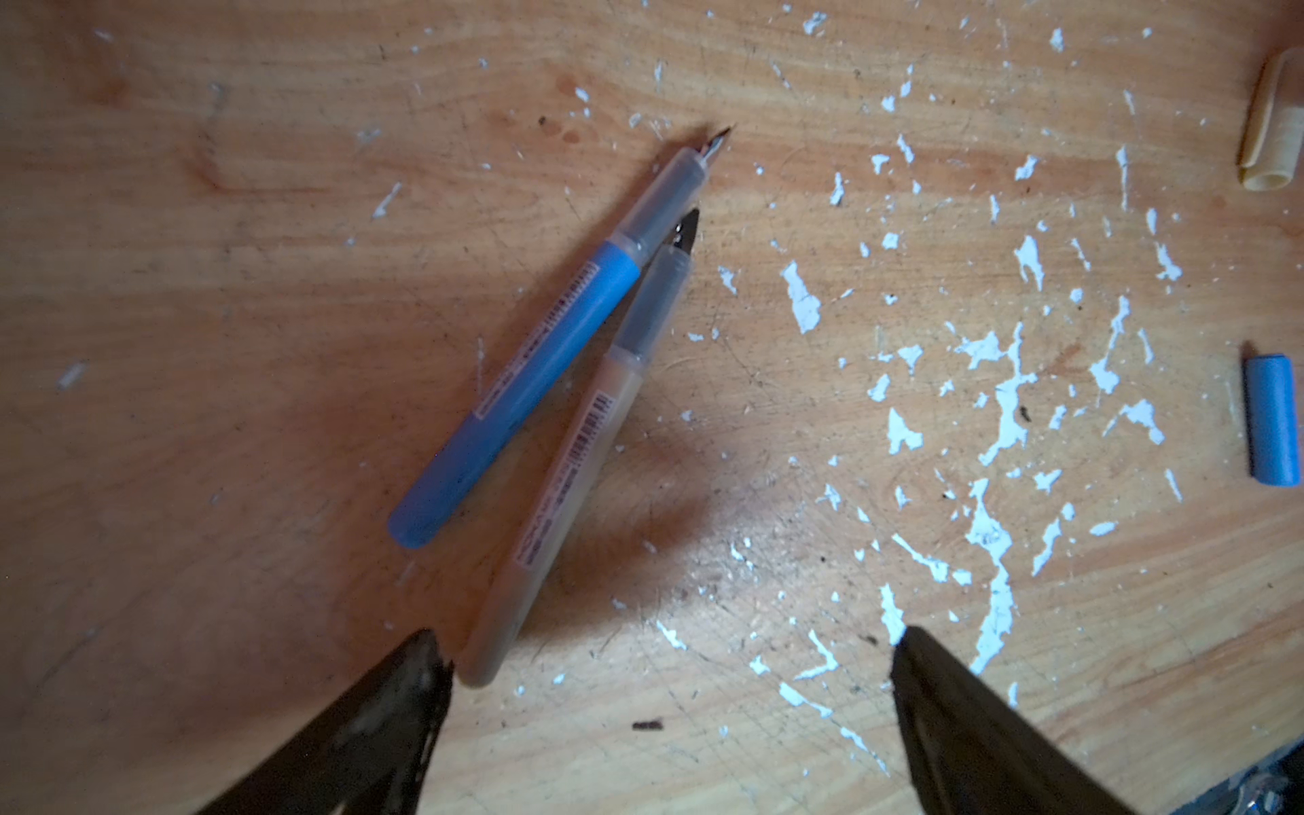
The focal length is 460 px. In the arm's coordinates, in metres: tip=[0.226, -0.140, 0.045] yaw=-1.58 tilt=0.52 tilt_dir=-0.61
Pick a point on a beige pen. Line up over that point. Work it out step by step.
Beige pen: at (564, 479)
Where the gripper would land: (621, 584)
Gap right in the picture ≈ -0.016 m
Gap up in the picture ≈ 0.031 m
Picture right, in the arm's axes = (cos(yaw), sin(yaw)) = (cos(-1.58), sin(-1.58)) = (-0.009, -1.000)
Picture up, in the arm's axes = (-sin(yaw), cos(yaw)) = (1.000, -0.009)
Move = gap right · picture right + gap up · picture up = -0.016 · (-0.009, -1.000) + 0.031 · (1.000, -0.009) = (0.031, 0.016) m
New position = tip + move = (0.226, -0.140) + (0.031, 0.016) = (0.257, -0.124) m
Length of the move = √(0.031² + 0.016²) = 0.035 m
Lined up to begin with (within 0.02 m)? 0.035 ≥ 0.02, so no
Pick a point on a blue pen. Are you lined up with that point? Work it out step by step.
Blue pen: at (521, 381)
Where the gripper would land: (621, 584)
Gap right in the picture ≈ -0.025 m
Gap up in the picture ≈ 0.053 m
Picture right, in the arm's axes = (cos(yaw), sin(yaw)) = (cos(-1.58), sin(-1.58)) = (-0.009, -1.000)
Picture up, in the arm's axes = (-sin(yaw), cos(yaw)) = (1.000, -0.009)
Move = gap right · picture right + gap up · picture up = -0.025 · (-0.009, -1.000) + 0.053 · (1.000, -0.009) = (0.053, 0.025) m
New position = tip + move = (0.226, -0.140) + (0.053, 0.025) = (0.279, -0.115) m
Length of the move = √(0.053² + 0.025²) = 0.059 m
Lined up (within 0.02 m)? 0.059 ≥ 0.02, so no
